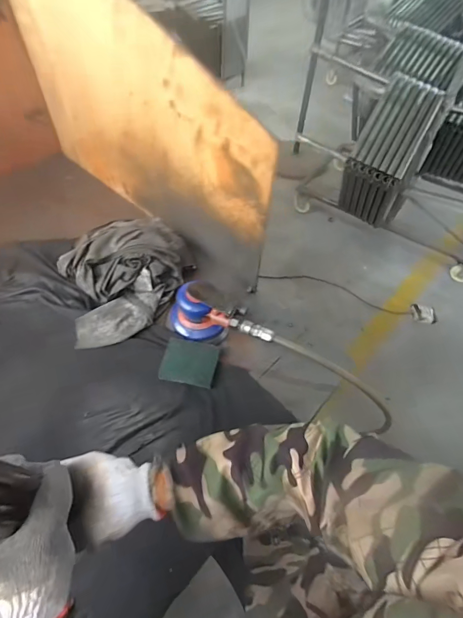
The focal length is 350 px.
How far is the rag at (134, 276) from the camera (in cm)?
66.6
